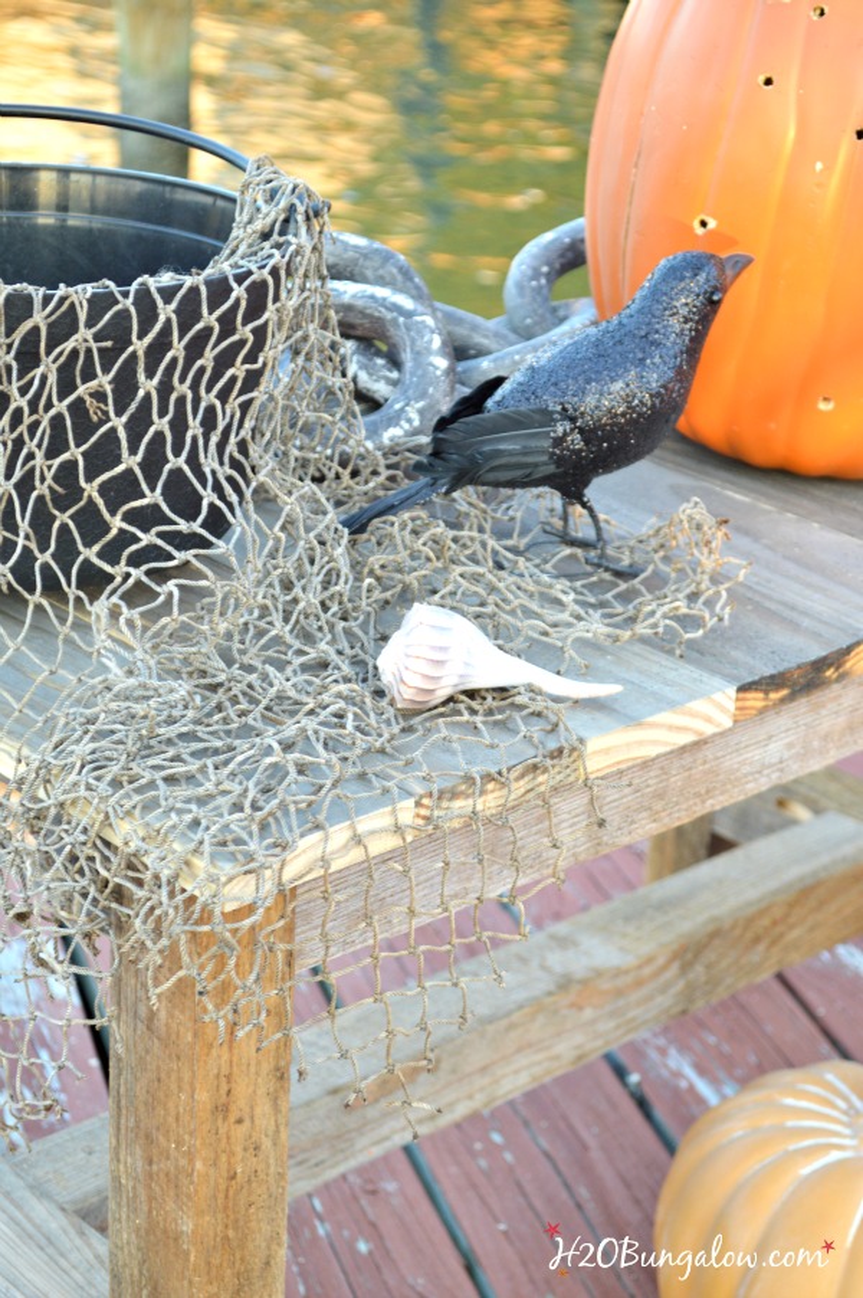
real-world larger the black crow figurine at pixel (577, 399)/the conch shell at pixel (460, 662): black crow figurine
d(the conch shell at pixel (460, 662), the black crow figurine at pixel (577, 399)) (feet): 0.6
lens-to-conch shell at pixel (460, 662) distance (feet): 3.8
